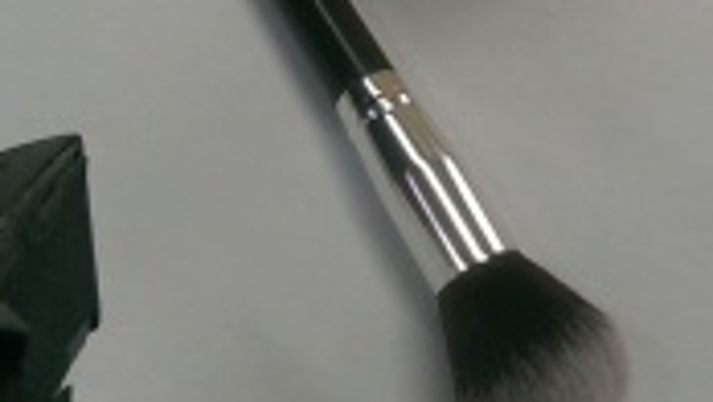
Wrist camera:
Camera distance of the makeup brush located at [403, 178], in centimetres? I'd estimate 19.0 centimetres.
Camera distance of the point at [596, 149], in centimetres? I'd estimate 21.5 centimetres.
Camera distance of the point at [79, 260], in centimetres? I'd estimate 9.1 centimetres.
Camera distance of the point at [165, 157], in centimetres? I'd estimate 20.7 centimetres.
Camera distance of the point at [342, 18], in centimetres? I'd estimate 20.8 centimetres.
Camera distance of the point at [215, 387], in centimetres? I'd estimate 18.5 centimetres.
